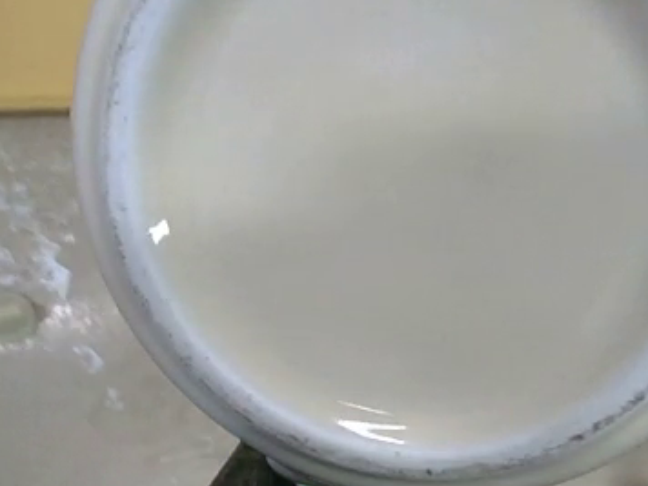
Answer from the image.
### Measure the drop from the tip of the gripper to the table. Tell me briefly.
The drop is 240 millimeters.

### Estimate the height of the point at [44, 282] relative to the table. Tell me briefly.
Its height is 0 millimeters.

